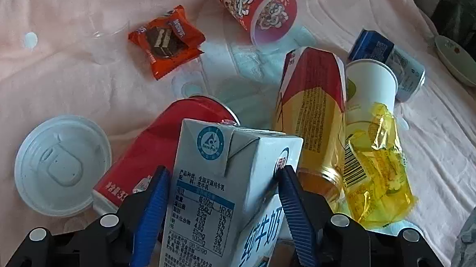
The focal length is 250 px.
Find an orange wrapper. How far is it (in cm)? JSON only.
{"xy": [165, 41], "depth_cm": 27.7}
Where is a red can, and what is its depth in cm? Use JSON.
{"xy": [157, 146], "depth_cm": 15.2}
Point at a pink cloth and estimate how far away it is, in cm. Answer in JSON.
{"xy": [58, 6], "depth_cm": 23.8}
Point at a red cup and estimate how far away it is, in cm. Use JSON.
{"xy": [260, 10], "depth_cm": 27.4}
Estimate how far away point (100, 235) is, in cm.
6.7
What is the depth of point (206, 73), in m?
0.288
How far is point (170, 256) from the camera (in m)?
0.108
